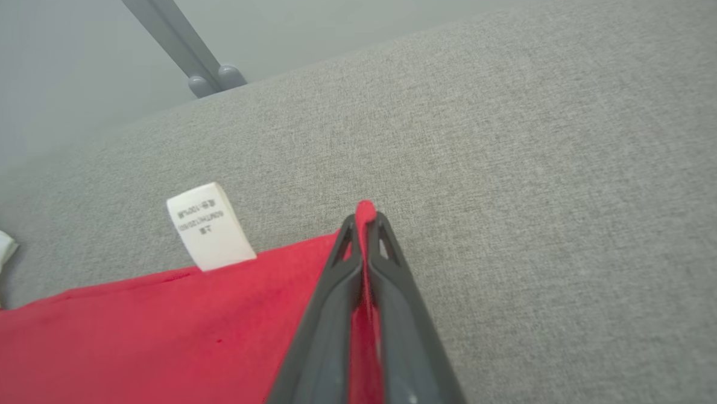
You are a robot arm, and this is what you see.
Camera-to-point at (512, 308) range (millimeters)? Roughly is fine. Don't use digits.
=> One hundred twenty-two millimetres.
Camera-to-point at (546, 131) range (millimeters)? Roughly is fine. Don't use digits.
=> One hundred sixty-two millimetres.
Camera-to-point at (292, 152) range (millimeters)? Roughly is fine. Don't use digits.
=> One hundred ninety-nine millimetres.
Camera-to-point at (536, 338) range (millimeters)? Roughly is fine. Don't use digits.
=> One hundred fifteen millimetres.
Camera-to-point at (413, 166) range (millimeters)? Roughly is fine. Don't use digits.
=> One hundred sixty-nine millimetres.
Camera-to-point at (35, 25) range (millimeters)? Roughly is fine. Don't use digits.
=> Four hundred forty-seven millimetres.
